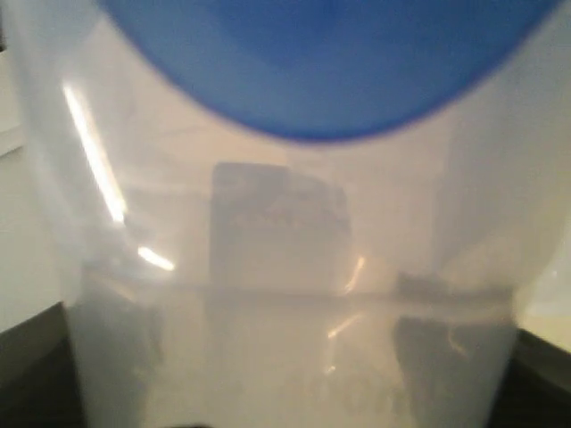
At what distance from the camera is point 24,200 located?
1.622 feet

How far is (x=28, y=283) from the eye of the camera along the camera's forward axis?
0.448 metres

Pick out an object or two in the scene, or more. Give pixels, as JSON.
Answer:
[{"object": "blue lid", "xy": [329, 63]}, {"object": "container", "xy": [285, 268]}]

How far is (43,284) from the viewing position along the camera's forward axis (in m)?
0.447
